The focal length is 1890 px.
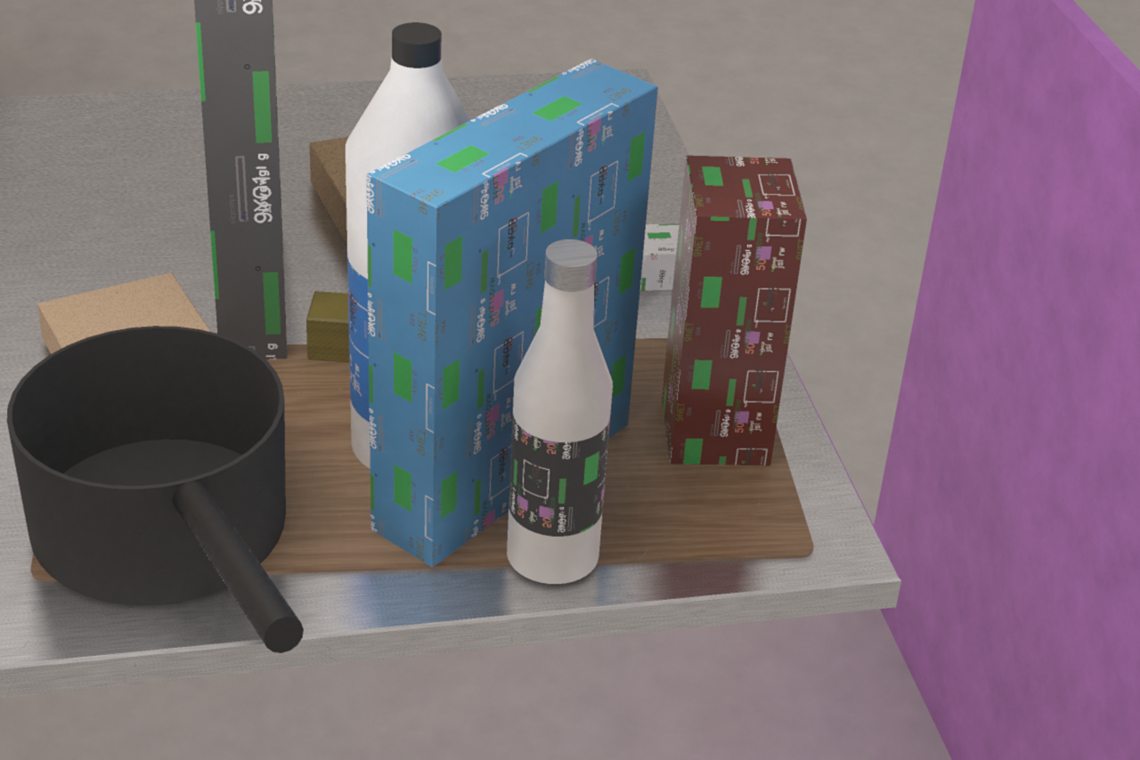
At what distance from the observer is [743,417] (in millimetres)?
1291

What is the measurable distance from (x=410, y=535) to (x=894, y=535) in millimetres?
1078

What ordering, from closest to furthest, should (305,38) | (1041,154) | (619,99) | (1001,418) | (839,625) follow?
(619,99), (1041,154), (1001,418), (839,625), (305,38)

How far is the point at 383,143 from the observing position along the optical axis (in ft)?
3.768

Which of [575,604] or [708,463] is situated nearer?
[575,604]

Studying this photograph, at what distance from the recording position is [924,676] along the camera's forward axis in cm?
211.6

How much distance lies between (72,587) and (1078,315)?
3.051 ft

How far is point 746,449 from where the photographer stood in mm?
1308

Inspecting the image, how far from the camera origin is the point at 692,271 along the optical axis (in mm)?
1219

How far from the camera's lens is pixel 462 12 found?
3.502 m

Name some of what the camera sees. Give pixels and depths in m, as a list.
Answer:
- box [731, 308]: 1.237 m
- pot [153, 436]: 1.297 m

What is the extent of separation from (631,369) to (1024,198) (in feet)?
2.023

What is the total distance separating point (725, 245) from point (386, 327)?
9.01 inches

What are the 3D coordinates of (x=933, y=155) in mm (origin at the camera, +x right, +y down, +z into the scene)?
(607, -375, 3152)

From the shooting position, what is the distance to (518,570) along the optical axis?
121.4 cm

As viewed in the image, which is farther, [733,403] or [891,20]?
[891,20]

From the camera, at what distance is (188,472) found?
1.273 metres

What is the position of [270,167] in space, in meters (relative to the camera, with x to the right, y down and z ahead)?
(-0.205, -0.145, 1.294)
